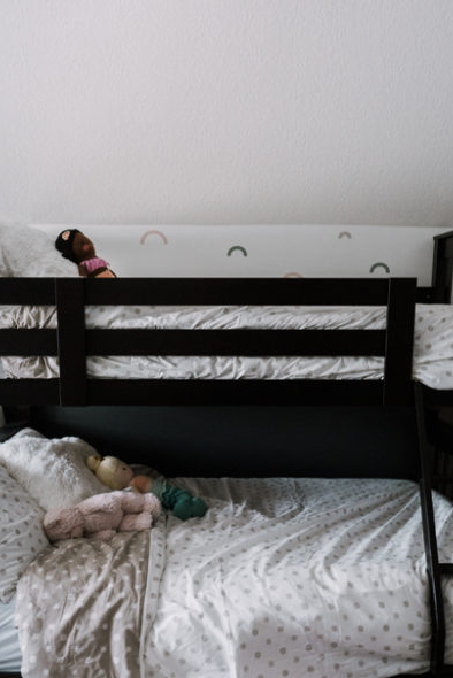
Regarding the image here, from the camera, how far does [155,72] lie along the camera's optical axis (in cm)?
267

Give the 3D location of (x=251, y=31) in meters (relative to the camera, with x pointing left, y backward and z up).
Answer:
(-0.09, -2.57, 1.07)

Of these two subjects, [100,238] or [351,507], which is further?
[100,238]

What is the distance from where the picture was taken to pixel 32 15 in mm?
2530

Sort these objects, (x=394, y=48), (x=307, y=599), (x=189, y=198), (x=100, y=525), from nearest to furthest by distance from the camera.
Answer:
(x=307, y=599) < (x=100, y=525) < (x=394, y=48) < (x=189, y=198)

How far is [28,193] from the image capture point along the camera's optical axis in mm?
3030

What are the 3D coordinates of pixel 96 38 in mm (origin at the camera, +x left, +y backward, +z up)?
(461, -2582, 1049)

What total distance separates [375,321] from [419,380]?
0.23m

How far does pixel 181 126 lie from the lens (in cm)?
282

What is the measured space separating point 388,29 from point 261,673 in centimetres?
216

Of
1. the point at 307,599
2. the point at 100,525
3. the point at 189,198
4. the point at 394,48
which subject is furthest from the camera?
the point at 189,198

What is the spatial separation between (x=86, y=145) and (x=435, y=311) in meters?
1.55

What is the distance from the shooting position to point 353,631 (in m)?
1.77

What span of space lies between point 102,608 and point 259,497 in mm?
1073

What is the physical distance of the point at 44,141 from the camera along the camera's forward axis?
9.39 feet

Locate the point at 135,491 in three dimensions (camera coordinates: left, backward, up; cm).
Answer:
(34, -252, -57)

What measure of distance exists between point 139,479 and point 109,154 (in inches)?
51.9

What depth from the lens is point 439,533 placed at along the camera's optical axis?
88.8 inches

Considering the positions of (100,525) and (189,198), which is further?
(189,198)

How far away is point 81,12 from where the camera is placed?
252 centimetres

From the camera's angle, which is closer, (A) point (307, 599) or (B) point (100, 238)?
(A) point (307, 599)

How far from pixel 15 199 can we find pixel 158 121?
2.40 ft

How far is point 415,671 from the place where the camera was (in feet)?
5.91
